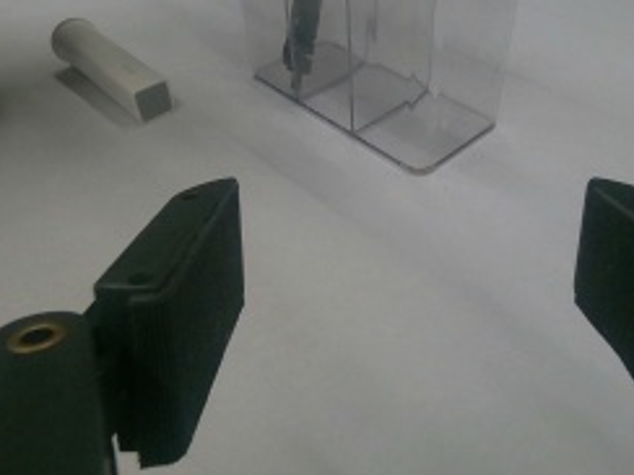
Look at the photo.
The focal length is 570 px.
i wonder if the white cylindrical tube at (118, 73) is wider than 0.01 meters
yes
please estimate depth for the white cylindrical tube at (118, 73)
0.279 meters
